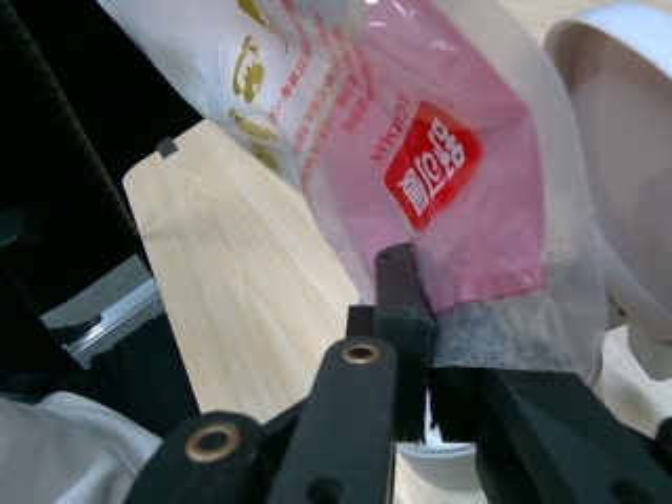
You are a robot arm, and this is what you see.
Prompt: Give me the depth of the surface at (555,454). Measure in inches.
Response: Maybe 2.0 inches.

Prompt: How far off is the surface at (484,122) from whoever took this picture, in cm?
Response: The depth is 7.2 centimeters.

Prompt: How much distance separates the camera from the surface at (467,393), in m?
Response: It's 0.074 meters away.

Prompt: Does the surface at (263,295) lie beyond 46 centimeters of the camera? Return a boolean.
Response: false

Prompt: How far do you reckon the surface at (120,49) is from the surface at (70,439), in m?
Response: About 0.954 meters apart.

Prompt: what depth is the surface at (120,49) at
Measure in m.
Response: Estimated at 1.036 meters.

